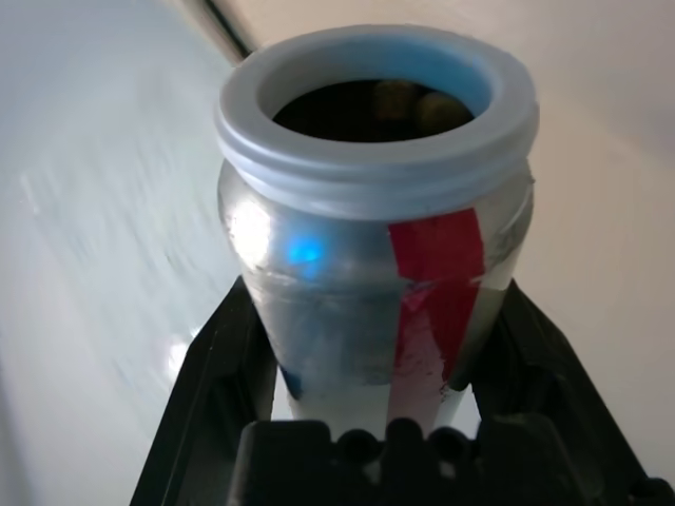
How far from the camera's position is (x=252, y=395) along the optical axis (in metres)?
0.083

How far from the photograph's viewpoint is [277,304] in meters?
0.070

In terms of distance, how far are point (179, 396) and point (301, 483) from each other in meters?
0.029

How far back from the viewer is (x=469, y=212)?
0.060 metres

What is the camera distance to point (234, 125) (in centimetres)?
6.1

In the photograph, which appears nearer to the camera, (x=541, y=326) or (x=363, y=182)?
(x=363, y=182)

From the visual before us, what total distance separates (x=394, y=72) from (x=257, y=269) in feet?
0.145

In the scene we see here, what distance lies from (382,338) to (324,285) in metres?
0.015

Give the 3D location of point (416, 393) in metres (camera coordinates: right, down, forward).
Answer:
(0.016, 0.028, 0.083)

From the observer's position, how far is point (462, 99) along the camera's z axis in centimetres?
7.3

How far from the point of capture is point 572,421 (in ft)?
0.228

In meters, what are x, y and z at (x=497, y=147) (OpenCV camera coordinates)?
(0.022, -0.015, 0.056)

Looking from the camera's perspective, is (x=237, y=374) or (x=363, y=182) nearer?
(x=363, y=182)

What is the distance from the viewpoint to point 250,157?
59 mm

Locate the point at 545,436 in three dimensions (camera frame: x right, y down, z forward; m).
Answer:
(0.031, 0.027, 0.061)

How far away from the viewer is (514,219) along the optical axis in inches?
2.50

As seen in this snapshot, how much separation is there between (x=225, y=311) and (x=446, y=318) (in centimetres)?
4.9

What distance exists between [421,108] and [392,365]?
4.8 cm

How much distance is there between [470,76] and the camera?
70 mm
